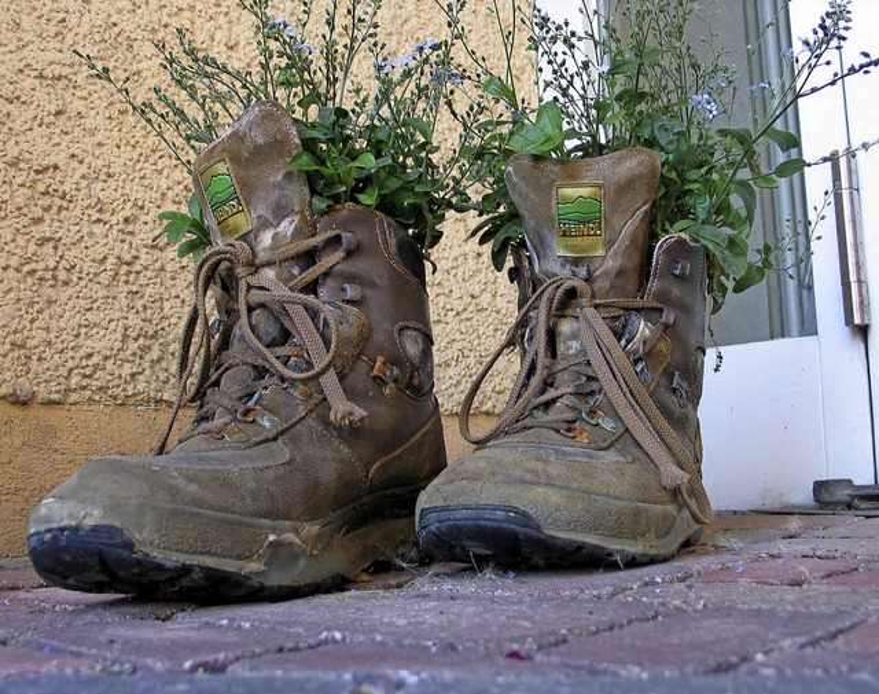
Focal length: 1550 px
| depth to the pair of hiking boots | 0.835 metres |
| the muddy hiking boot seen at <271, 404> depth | 0.798 metres |
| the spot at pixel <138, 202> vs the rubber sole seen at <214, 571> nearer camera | the rubber sole seen at <214, 571> |
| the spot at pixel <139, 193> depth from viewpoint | 1.102 metres |
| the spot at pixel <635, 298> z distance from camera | 0.863 metres |
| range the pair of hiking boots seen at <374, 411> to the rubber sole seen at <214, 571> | 0.155 metres |
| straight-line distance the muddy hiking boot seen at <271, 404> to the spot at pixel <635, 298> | 0.213 metres |
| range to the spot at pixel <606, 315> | 0.859 metres |
